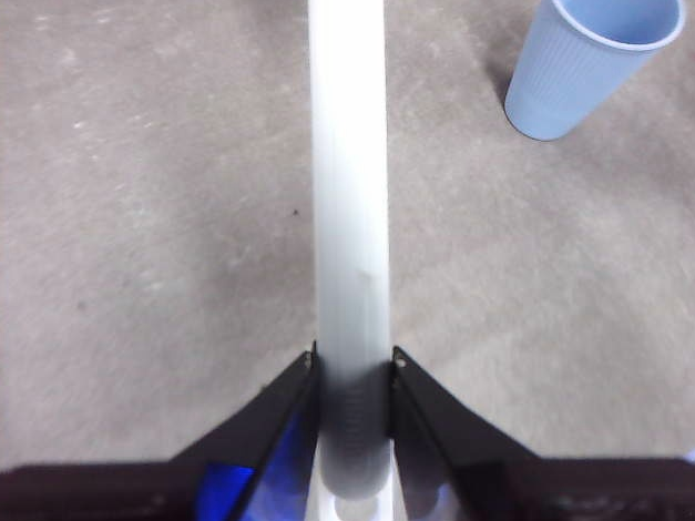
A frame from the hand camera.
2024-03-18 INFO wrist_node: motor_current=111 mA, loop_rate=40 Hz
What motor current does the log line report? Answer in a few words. 111 mA
camera to point 438,386 distance pls
In cm, please. I'd say 10.6 cm.
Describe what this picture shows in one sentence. Dark gripper fingers hold a long, smooth, pale rod-like object over a mottled grey-brown surface, with a light blue cup near the top right corner.
Tell me how far into the scene point 285,103 sits, measured from the camera. In cm, please. I'd estimate 38.1 cm.
The point seen at 348,195 nearer to the lens than point 521,348? Reply YES or NO. YES
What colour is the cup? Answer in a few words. Light blue
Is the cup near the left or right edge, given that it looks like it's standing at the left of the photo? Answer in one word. Right
